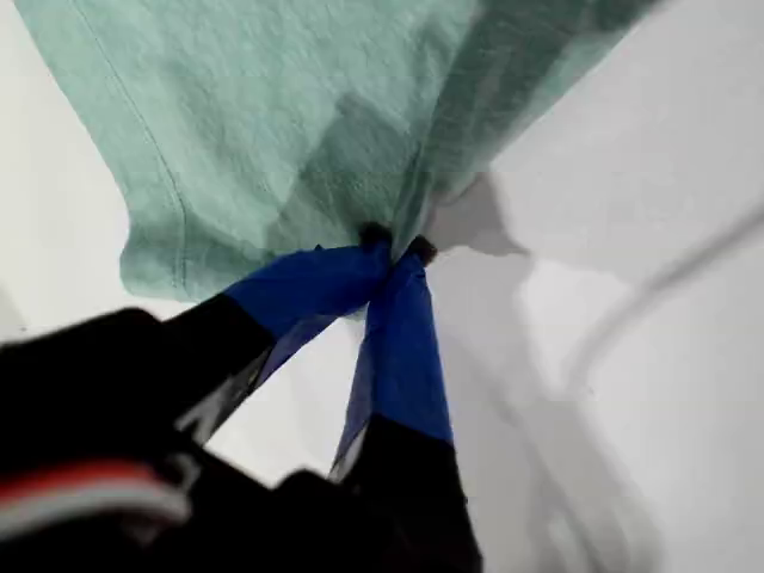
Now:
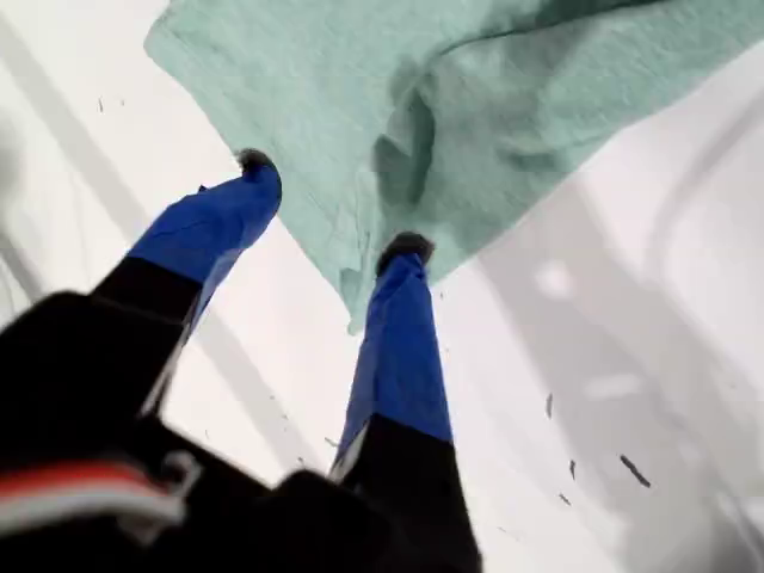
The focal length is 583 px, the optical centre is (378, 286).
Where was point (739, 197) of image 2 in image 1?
[575, 149]
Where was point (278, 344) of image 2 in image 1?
[25, 271]
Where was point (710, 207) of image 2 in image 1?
[538, 158]
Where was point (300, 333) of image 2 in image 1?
[49, 260]
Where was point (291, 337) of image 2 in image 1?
[39, 264]
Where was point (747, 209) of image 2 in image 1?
[583, 167]
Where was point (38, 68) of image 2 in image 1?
out of view
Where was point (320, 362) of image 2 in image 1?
[76, 300]
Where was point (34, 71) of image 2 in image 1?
out of view
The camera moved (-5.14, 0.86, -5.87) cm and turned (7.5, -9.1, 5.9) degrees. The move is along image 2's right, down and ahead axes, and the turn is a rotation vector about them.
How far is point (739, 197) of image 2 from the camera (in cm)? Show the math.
In image 1: (575, 149)
Lens distortion: small
With the camera's turn undone = (575, 149) rotated by (-7.5, 9.1, -5.9) degrees = (666, 196)
Parallax in x = 666 - 739 = -73 px
Pixels from centre = 666 - 378 = 288 px
Depth = (focal length * move right - pixels from centre * move ahead) / parallax = (583 * (-5.14) - 288 * (-5.87)) / (-73) = (-2996.62 - (-1690.56)) / (-73) = -1306.06 / (-73) = 17.9 cm
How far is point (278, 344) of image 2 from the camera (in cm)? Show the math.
In image 1: (25, 271)
Lens distortion: small
With the camera's turn undone = (25, 271) rotated by (-7.5, 9.1, -5.9) degrees = (143, 375)
Parallax in x = 143 - 278 = -135 px
Pixels from centre = 143 - 378 = -235 px
Depth = (focal length * move right - pixels from centre * move ahead) / parallax = (583 * (-5.14) - (-235) * (-5.87)) / (-135) = (-2996.62 - 1379.45) / (-135) = -4376.07 / (-135) = 32.4 cm
